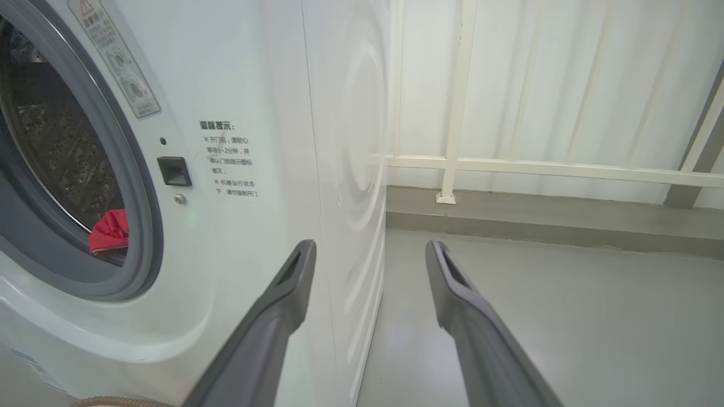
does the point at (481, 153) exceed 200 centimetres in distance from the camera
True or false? false
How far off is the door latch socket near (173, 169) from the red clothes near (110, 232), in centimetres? 24.9 centimetres
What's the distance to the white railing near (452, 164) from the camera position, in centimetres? 96.8 centimetres
